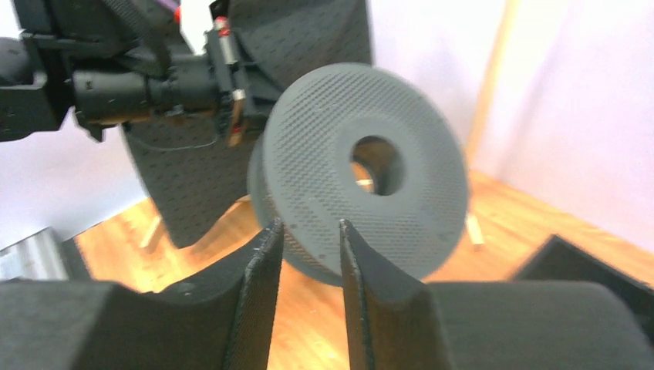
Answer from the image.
### If the end effector travels 6 cm straight along where it's pointed, does it stop short of the dark grey perforated spool at pixel (348, 105)?
yes

### In this wrist-cam shot, is the dark grey perforated spool at pixel (348, 105) right of the fingers?
yes

